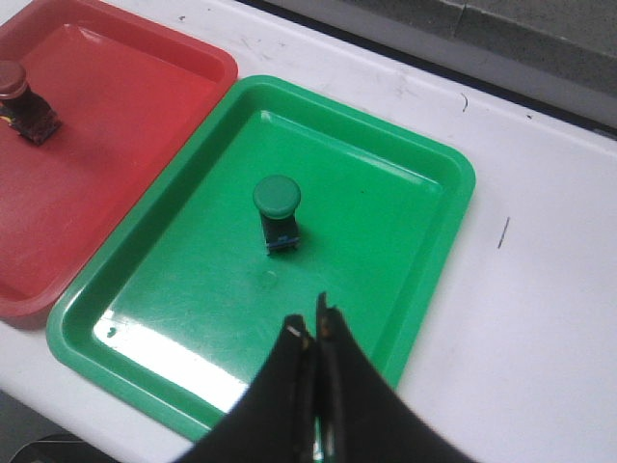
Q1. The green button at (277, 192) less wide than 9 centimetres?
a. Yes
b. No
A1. a

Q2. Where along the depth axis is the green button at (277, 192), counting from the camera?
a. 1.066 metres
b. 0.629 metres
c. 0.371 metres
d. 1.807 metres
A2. c

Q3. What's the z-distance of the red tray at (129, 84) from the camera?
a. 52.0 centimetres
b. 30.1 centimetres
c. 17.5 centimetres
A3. a

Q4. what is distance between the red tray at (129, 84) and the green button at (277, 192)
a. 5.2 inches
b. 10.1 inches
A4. b

